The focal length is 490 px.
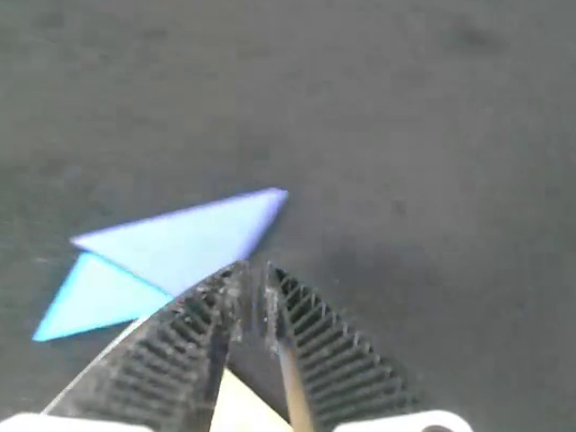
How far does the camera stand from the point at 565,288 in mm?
187

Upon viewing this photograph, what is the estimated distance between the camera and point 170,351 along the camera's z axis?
93mm

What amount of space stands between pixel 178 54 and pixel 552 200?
0.465ft

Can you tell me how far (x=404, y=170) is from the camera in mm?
170

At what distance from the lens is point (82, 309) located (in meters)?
0.16

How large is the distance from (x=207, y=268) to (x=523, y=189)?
0.12 metres

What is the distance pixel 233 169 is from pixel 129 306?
5.8 cm

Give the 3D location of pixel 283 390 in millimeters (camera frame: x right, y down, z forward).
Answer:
(-2, 64, 178)

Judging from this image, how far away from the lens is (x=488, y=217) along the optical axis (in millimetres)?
178

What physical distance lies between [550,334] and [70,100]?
7.54 inches

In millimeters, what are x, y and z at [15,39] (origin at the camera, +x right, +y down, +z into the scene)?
(-82, -54, 146)

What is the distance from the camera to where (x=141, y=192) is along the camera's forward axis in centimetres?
15.9

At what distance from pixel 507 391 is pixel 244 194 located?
0.422 feet

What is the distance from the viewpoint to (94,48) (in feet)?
0.49

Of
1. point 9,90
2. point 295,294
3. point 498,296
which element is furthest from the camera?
point 498,296

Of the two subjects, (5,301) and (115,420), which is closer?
(115,420)

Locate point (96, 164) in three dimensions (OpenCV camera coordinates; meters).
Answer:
(-0.062, -0.017, 0.155)

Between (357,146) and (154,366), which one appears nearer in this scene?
(154,366)

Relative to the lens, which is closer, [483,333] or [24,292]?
[24,292]

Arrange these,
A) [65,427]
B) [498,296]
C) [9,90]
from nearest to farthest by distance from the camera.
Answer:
[65,427]
[9,90]
[498,296]

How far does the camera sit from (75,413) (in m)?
0.08

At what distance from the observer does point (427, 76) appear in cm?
16.5

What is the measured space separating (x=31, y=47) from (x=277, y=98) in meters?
0.08
